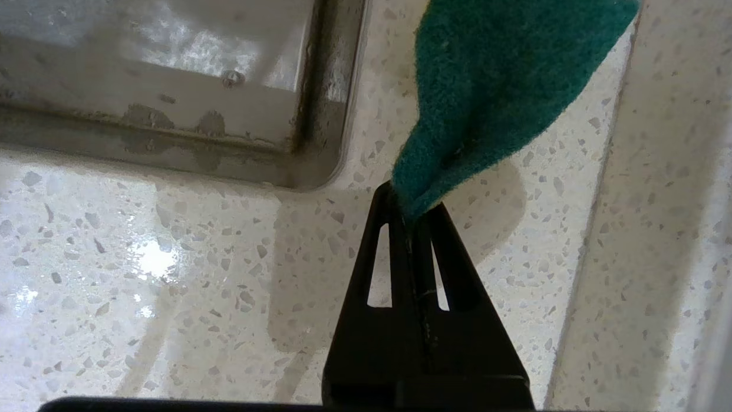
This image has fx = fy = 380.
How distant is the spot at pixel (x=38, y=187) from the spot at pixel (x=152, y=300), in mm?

47 mm.

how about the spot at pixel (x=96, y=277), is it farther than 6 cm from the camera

Yes.

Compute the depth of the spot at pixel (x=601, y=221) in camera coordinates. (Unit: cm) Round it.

15 cm.

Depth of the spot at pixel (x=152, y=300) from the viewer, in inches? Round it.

5 in.

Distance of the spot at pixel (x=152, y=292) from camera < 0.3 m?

Yes.

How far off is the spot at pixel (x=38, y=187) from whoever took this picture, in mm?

114 mm.

